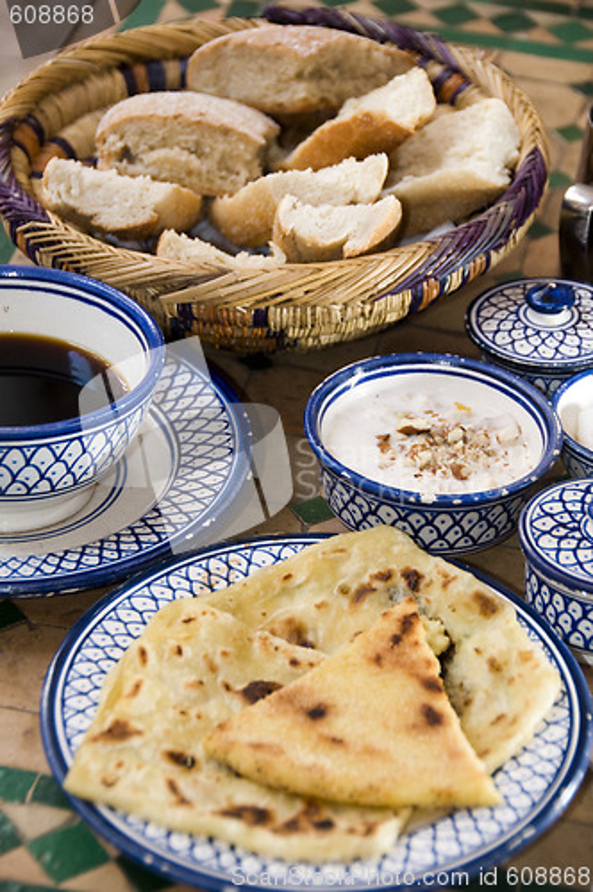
Edge to edge, how wide is the white bowl of yogurt @ (431, 446)?
Answer: 10.5 centimetres
Please estimate the real-world length of the yogurt @ (429, 436), taking its longest visible dimension.
Answer: 9.1 centimetres
checking depth order, the crusty bread piece @ (293, 66) or the white bowl of yogurt @ (431, 446) nearer the camera?
Answer: the white bowl of yogurt
